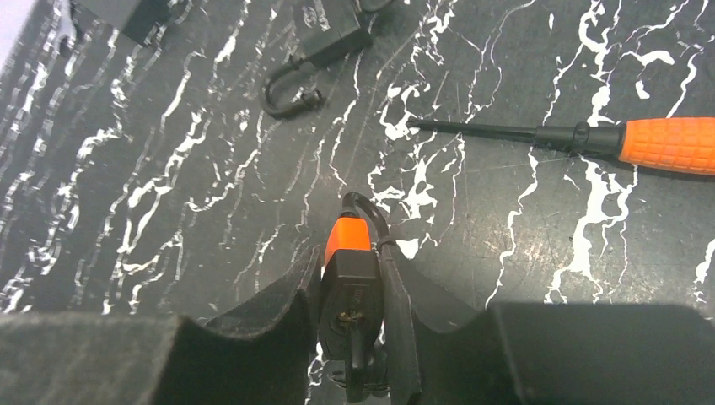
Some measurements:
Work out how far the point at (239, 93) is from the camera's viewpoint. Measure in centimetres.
approx. 31.7 centimetres
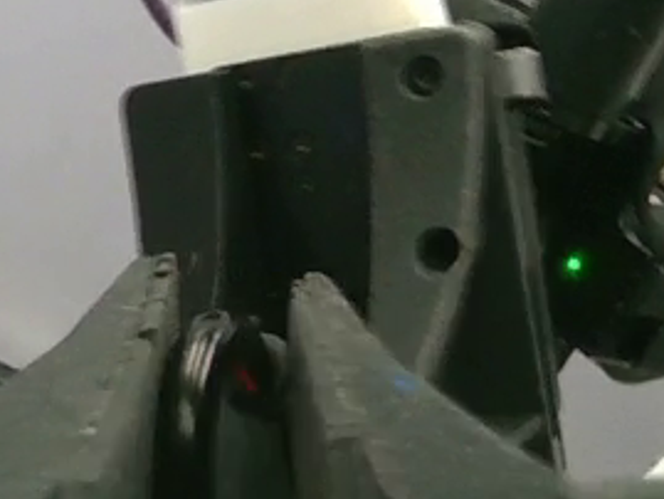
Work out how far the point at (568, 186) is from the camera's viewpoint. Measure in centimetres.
approx. 30.9 centimetres
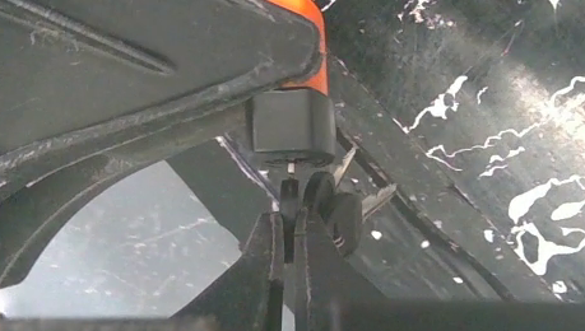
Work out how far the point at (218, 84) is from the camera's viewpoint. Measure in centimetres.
approx. 12.8 centimetres
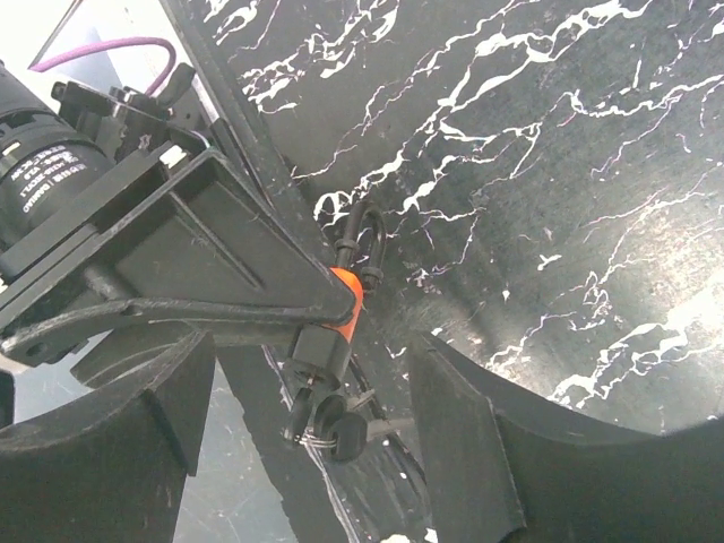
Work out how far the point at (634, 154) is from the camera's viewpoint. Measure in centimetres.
approx. 32.1 centimetres
